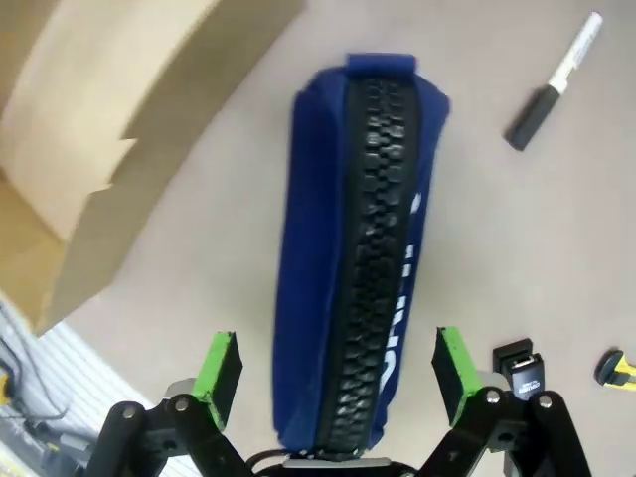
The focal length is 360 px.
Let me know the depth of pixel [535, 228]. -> From the lens, pixel [535, 228] is about 21.0 cm away.
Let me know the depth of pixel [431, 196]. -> From the lens, pixel [431, 196] is about 20.9 cm away.
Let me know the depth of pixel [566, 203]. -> From the lens, pixel [566, 203] is about 20.3 cm away.
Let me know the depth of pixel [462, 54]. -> From the lens, pixel [462, 54] is about 18.4 cm away.
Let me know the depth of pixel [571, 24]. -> From the lens, pixel [571, 24] is about 16.8 cm away.
